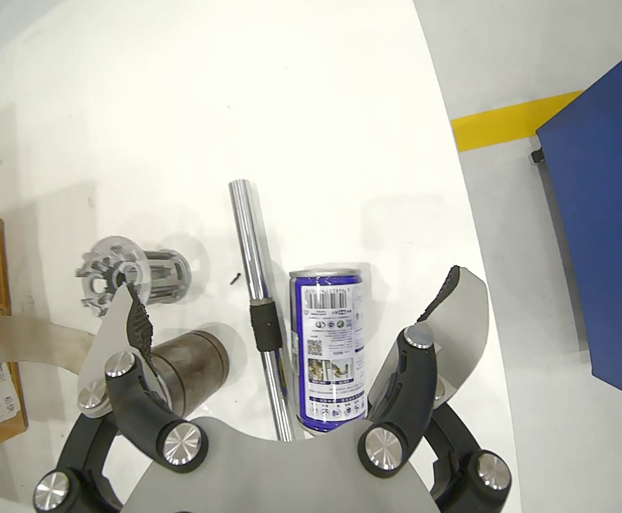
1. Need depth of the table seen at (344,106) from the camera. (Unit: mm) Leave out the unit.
195
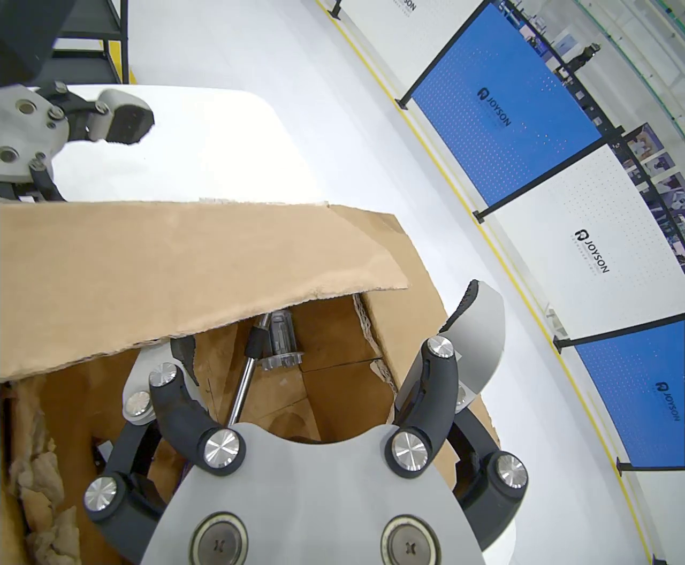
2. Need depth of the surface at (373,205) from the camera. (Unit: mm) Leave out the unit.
1696
